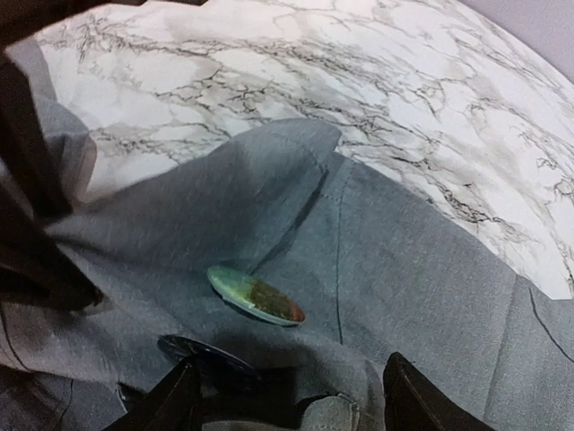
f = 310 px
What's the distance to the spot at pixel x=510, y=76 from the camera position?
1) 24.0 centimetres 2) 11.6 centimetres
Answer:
1
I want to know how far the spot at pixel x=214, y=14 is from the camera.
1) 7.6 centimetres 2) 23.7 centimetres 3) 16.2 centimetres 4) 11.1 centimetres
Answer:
2
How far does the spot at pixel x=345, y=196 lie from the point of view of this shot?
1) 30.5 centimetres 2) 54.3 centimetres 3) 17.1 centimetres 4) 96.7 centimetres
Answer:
3
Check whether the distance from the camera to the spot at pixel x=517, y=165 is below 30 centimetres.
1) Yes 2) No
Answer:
1
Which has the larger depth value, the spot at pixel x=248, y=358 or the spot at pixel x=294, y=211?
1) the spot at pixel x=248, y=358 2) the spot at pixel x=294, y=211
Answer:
2
